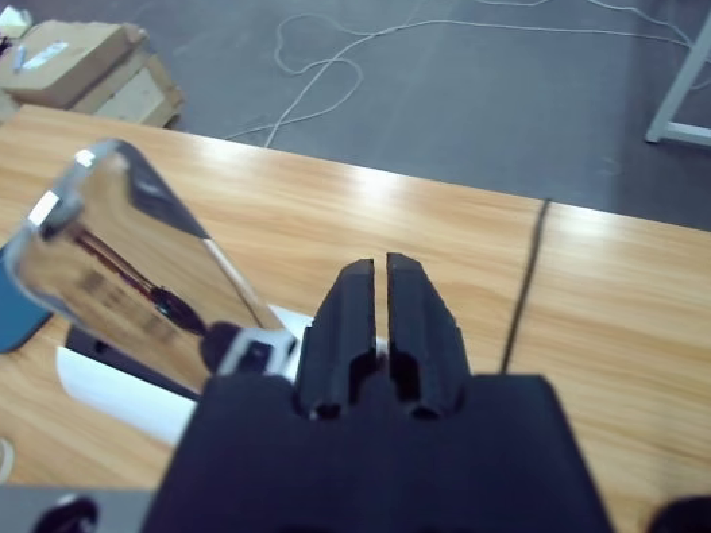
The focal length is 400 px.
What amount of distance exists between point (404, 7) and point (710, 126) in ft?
5.44

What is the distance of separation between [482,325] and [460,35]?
2104mm

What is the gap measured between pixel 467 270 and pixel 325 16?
2.40m

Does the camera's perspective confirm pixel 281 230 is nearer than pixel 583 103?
Yes

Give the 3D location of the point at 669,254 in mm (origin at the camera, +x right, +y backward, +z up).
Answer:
(371, -452, 15)

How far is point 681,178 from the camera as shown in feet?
4.58

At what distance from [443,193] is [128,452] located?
488 millimetres

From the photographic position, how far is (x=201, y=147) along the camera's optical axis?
689mm

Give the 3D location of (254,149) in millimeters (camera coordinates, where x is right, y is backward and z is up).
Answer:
(-163, -667, 190)

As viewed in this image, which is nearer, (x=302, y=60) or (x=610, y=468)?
(x=610, y=468)

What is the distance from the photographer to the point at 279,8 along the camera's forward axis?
8.183ft

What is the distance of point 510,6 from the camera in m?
2.17

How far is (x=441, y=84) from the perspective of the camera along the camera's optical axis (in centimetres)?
189.1

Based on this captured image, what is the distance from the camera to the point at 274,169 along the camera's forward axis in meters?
0.63

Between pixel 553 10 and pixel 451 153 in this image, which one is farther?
pixel 553 10

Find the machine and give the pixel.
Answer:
[138, 290]

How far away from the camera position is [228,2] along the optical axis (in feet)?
8.66

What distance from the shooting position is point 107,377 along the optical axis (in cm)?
24.3
